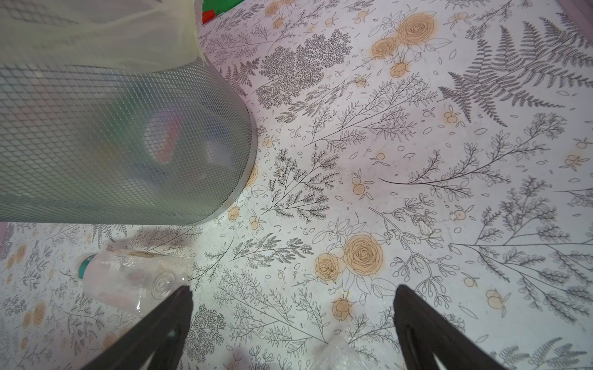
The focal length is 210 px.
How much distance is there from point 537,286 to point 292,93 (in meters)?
0.318

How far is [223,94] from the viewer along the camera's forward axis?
9.50 inches

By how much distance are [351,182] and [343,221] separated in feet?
0.145

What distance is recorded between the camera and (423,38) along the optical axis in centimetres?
25.6

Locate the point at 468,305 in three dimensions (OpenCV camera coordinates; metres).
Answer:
(0.153, 0.101, 0.181)

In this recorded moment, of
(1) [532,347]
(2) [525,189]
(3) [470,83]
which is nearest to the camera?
(1) [532,347]

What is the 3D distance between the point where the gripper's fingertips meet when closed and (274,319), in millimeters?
175

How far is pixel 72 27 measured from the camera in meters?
0.106

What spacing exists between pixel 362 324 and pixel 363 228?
3.47 inches

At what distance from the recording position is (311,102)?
0.293 m

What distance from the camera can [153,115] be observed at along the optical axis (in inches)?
6.35

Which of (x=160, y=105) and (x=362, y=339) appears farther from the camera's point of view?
(x=362, y=339)

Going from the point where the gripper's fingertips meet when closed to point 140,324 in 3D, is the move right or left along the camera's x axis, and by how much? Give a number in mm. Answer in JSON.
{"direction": "left", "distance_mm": 52}

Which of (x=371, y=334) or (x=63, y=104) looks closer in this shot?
(x=63, y=104)

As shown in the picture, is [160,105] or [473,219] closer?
[160,105]

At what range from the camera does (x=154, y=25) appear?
0.455ft

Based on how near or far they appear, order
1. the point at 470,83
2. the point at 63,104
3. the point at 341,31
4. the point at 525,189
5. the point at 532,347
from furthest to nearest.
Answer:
1. the point at 341,31
2. the point at 470,83
3. the point at 525,189
4. the point at 532,347
5. the point at 63,104

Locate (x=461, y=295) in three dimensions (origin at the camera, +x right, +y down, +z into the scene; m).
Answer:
(0.150, 0.094, 0.184)

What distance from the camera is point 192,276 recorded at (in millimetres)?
297

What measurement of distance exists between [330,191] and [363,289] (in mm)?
103

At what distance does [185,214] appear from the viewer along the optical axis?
9.79 inches

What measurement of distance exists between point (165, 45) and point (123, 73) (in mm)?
36

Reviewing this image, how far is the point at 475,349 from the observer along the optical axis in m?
0.062

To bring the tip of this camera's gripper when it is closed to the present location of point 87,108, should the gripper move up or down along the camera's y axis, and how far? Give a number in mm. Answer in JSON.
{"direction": "up", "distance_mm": 92}

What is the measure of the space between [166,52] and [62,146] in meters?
0.089

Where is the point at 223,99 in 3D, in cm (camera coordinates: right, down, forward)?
(-8.0, -8.9, 23.9)

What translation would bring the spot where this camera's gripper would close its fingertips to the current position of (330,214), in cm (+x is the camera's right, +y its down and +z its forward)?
(4.4, -1.5, 14.9)
